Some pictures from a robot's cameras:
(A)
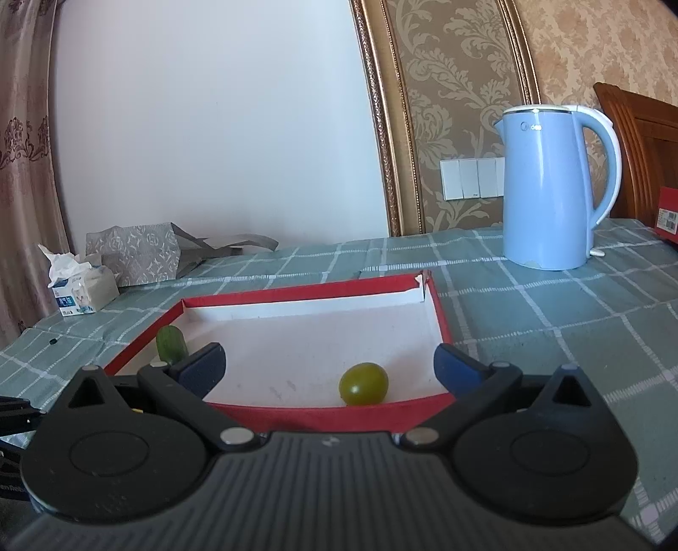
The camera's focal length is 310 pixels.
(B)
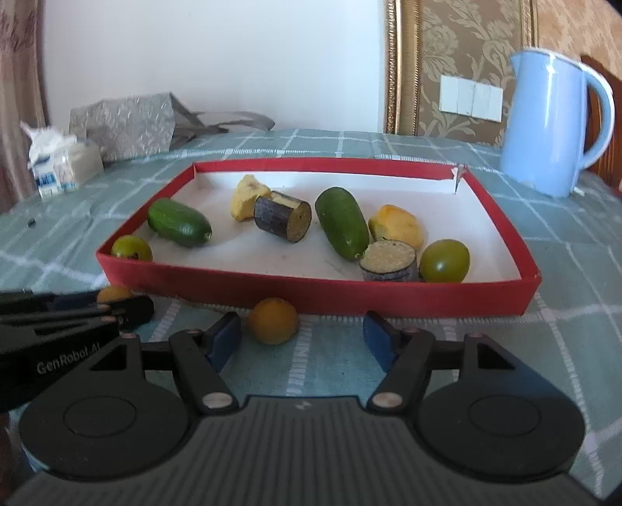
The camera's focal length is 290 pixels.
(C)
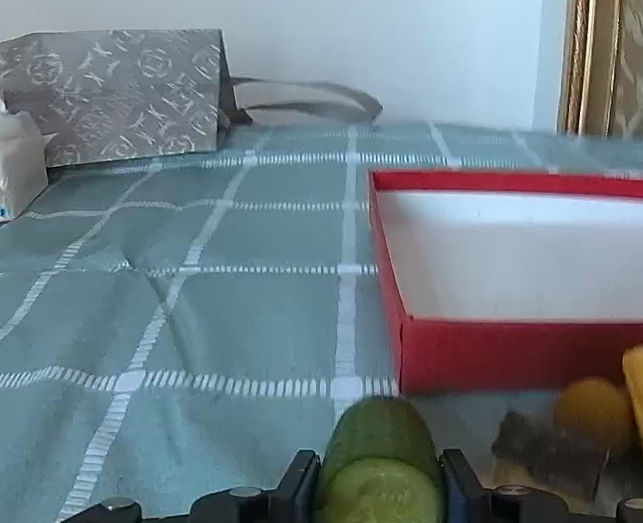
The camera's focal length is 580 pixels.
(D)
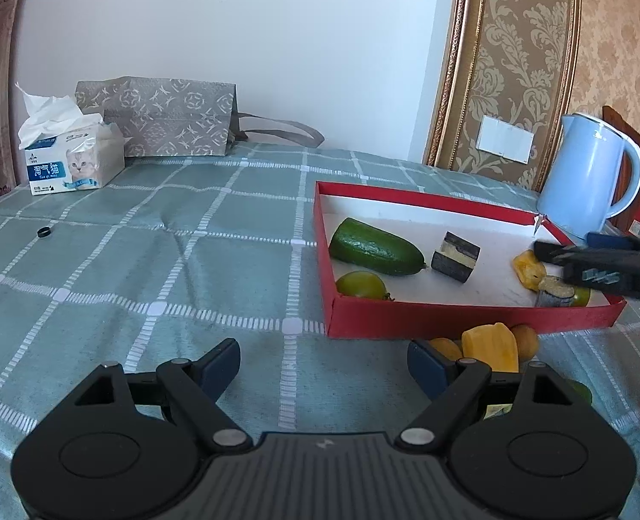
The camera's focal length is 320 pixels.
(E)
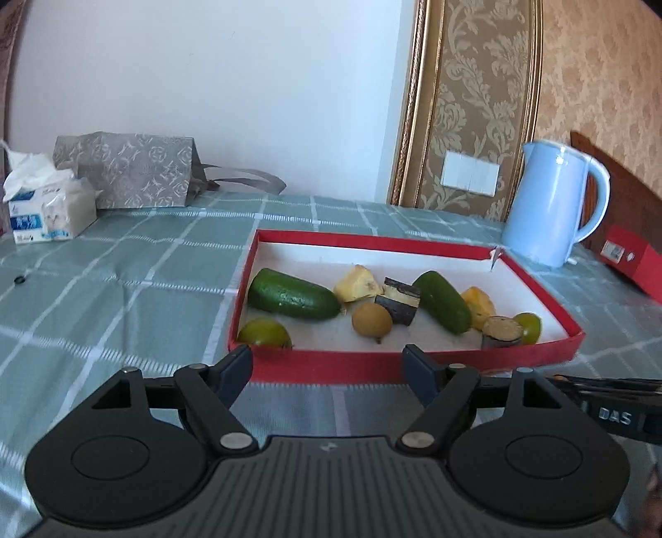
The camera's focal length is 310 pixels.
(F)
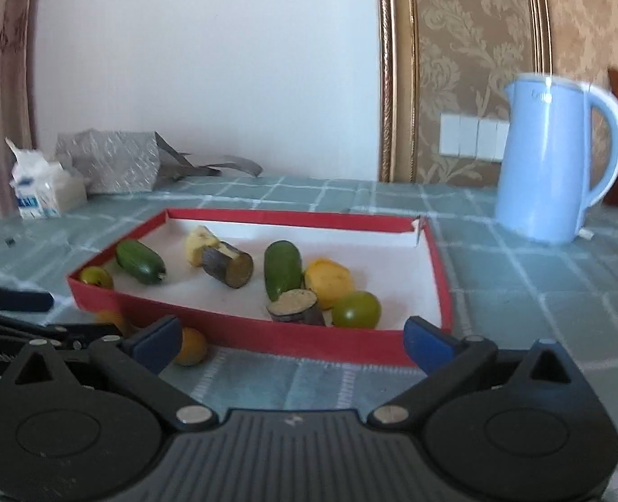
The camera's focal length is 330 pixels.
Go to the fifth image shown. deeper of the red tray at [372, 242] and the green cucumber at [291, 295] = red tray
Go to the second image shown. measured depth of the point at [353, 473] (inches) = 1.4
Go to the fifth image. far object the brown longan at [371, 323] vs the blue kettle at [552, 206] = blue kettle
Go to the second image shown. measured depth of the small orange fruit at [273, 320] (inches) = 5.8
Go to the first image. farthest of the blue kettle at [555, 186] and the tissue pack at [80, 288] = tissue pack
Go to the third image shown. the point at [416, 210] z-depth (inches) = 14.7
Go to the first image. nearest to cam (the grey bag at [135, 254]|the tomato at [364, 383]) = tomato
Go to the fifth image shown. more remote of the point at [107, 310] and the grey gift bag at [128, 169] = grey gift bag at [128, 169]
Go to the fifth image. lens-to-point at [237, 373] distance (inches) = 4.6
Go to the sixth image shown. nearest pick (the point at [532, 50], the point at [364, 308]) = point at [364, 308]
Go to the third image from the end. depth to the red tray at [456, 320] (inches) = 7.5
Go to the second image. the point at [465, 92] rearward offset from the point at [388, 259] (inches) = 14.4
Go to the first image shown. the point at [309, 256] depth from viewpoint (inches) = 23.5
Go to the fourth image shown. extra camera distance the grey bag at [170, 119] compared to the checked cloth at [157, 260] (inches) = 7.5
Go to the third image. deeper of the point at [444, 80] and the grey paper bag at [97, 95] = point at [444, 80]
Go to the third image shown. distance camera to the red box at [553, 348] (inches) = 8.0
